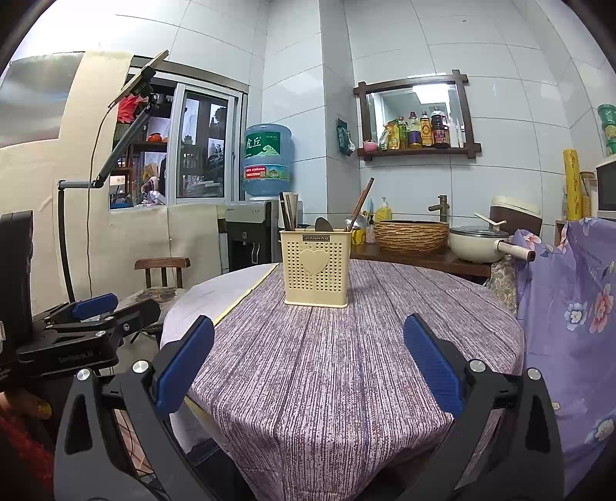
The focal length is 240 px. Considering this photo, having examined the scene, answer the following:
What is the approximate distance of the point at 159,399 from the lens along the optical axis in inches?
2.18

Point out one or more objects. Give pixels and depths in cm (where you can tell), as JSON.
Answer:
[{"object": "white pot", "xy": [477, 242], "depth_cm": 72.1}, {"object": "floral purple cloth", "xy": [569, 301]}, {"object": "woven basket", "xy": [411, 235], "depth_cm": 92.5}]

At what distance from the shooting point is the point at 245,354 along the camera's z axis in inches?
11.91

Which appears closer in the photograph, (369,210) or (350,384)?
(350,384)

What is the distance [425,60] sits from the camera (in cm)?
101.7

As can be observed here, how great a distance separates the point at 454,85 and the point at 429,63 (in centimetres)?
23.4

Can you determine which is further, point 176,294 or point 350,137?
point 350,137

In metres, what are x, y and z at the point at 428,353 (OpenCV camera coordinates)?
(0.051, 0.045, 0.085)

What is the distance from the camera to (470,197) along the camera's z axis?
1070 millimetres

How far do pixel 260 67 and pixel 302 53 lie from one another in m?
0.358

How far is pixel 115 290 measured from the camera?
762 mm

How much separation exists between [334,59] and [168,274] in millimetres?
1547

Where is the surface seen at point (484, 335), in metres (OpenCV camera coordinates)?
(0.290, 0.143, 0.294)

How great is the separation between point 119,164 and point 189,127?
44.4cm

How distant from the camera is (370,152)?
4.287ft

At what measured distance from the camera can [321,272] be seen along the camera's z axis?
18.29 inches

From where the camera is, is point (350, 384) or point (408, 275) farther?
point (408, 275)

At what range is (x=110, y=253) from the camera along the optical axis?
2.462 feet
